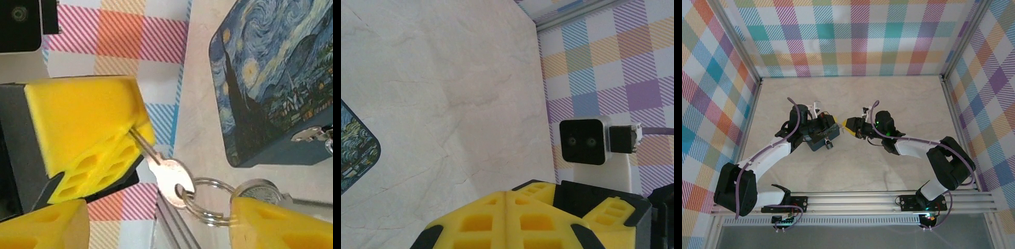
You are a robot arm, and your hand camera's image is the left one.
How far are you from the small silver metal hasp @ (307, 134)? Measure from the fingertips.
Approximately 14.7 cm
